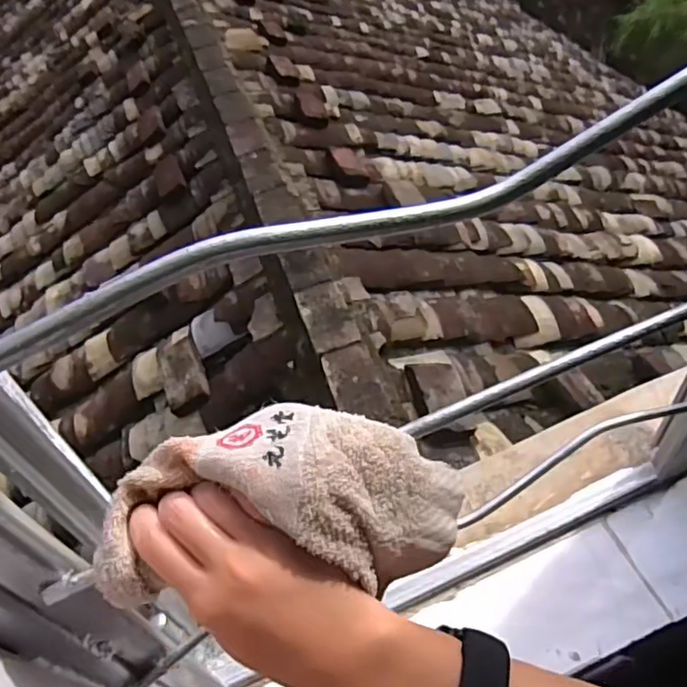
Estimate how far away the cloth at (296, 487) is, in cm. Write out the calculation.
Endpoints: (107, 510), (464, 496)
Physical size ~ 17.6 cm
Size in pixels = sqrt((464 - 107)**2 + (510 - 496)**2) = 357 px
Focal length ~ 610 px
Depth = focal length * physical size / size in pixels = 610 * 17.6 / 357 = 30.1 cm
